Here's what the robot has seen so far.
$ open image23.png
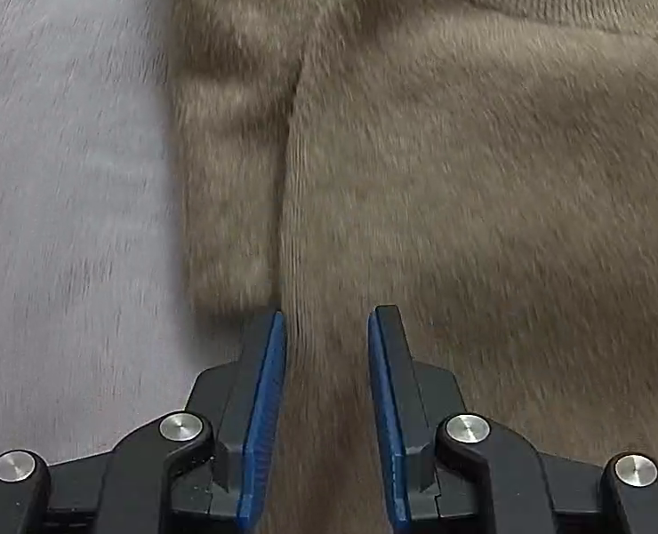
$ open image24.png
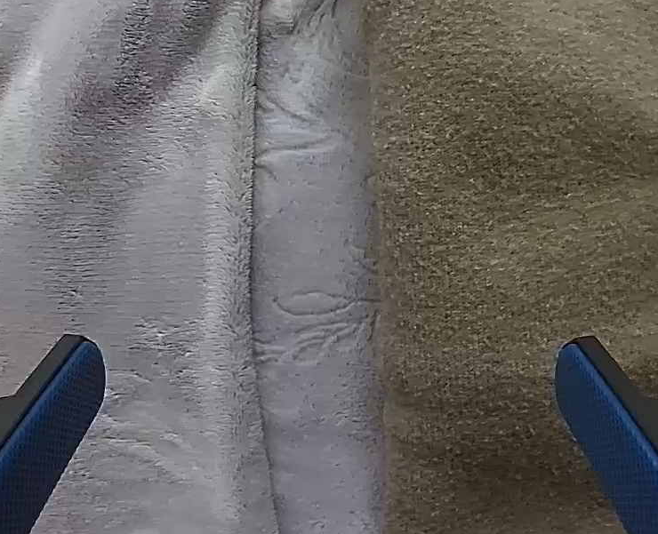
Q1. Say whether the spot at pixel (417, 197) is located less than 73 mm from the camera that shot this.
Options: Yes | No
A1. No

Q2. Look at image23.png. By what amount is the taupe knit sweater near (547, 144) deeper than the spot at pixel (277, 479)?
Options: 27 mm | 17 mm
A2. 27 mm

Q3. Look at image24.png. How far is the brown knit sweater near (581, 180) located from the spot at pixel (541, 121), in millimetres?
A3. 17 mm

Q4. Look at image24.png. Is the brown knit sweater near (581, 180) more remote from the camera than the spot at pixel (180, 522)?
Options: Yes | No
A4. No

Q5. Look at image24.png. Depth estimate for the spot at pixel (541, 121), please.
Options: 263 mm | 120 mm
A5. 120 mm

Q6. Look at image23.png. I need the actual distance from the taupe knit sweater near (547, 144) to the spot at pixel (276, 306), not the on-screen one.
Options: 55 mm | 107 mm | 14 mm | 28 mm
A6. 107 mm

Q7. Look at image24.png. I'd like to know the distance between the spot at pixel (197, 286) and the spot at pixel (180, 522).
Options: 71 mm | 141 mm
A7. 71 mm

